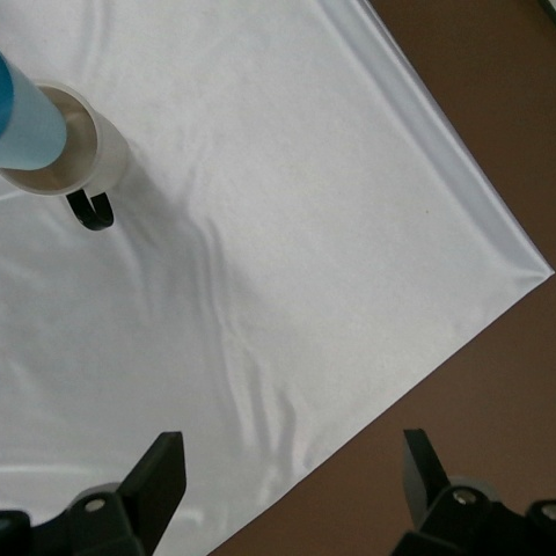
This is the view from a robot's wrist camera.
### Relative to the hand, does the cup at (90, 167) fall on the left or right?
left

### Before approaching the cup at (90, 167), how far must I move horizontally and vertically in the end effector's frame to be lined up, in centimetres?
18.1 to the left, then 12.9 up

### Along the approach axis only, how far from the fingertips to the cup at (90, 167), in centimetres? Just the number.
22.6

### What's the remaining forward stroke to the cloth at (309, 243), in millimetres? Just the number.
332

